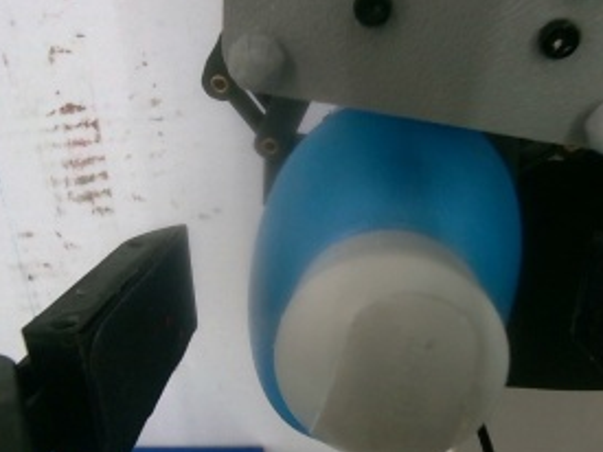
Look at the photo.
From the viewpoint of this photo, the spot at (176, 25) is 0.29 meters away.
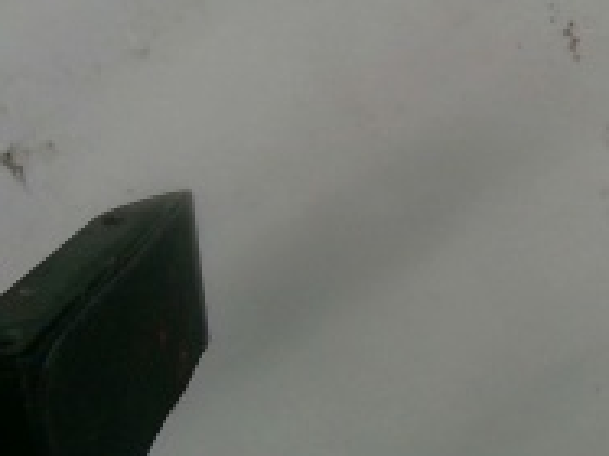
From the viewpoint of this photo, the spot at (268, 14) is 0.17 meters away.
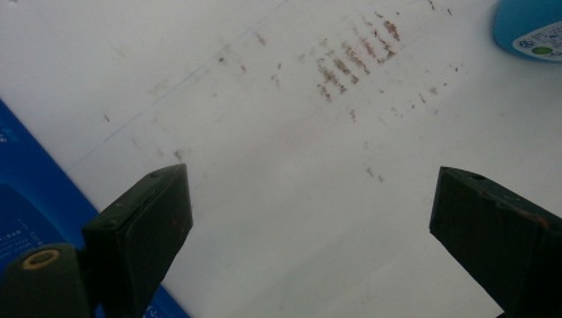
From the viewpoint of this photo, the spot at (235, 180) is 0.22 meters away.
